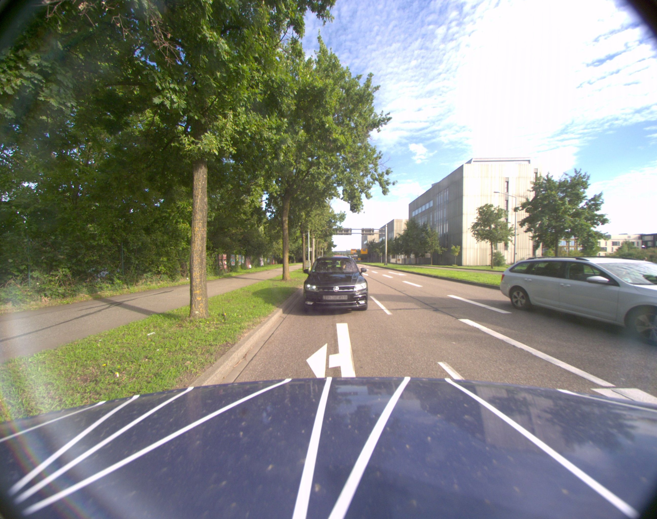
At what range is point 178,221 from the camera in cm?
1159

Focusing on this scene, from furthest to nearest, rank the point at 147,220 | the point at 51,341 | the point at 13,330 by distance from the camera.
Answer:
the point at 147,220 → the point at 13,330 → the point at 51,341

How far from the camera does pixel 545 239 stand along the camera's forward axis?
26.4 m

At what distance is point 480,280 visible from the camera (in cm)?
1340

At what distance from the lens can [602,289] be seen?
4564mm

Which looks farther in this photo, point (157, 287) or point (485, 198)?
point (485, 198)

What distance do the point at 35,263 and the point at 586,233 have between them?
3347cm

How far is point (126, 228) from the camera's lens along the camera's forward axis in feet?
29.4

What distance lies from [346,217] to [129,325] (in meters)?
29.4

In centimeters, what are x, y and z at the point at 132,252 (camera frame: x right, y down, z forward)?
(-922, -46, 1077)

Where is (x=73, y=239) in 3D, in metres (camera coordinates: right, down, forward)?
(-8.49, -0.76, 7.64)

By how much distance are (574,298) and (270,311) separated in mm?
7222

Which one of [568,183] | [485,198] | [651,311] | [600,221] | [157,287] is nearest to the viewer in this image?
[651,311]

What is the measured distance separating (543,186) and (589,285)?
27193mm

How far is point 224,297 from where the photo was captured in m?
9.17

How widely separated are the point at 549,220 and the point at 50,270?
33.5m

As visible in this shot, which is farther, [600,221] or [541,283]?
[600,221]

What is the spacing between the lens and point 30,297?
6.11 m

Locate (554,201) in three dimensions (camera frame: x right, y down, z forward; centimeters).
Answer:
(2213, -597, 2269)

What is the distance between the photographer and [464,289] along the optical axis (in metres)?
11.8

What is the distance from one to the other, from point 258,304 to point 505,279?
7.90m

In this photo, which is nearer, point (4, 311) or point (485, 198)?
point (4, 311)

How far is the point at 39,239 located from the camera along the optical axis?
23.9 feet
